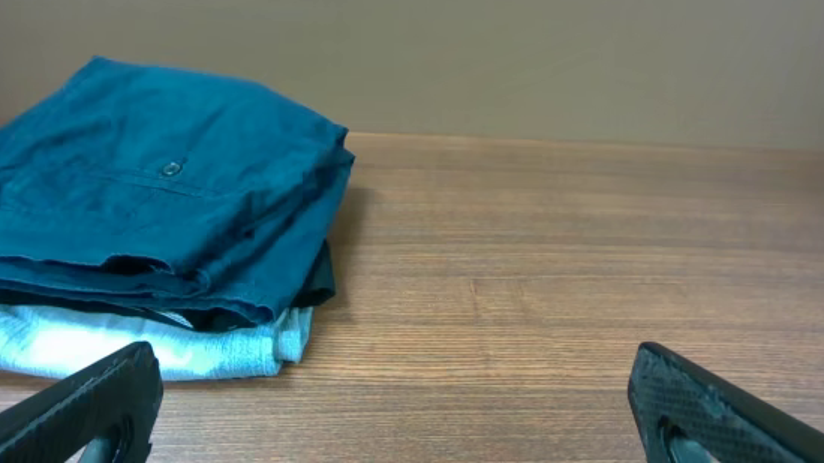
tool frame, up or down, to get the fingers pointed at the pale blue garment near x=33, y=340 down
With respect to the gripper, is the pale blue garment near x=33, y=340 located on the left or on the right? left
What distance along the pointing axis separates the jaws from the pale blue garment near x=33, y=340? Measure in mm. around 139 mm
